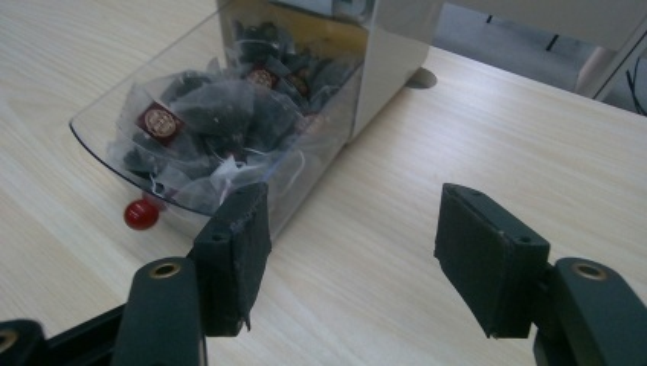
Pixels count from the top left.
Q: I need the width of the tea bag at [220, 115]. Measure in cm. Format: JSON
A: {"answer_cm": 4.1}
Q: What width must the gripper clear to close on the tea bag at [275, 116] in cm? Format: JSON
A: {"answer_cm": 2.7}
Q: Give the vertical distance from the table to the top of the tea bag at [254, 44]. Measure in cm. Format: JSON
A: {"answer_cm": 7.8}
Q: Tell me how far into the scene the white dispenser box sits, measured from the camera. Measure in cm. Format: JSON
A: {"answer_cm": 21.4}
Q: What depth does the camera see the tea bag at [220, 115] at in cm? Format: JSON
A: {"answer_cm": 19.5}
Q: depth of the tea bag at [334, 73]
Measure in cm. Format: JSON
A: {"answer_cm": 22.9}
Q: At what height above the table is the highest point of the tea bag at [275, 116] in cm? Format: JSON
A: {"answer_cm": 5.9}
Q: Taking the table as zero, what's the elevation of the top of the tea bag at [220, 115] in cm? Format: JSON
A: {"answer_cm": 7.0}
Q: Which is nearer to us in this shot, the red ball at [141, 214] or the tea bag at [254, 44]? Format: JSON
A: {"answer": "red ball"}
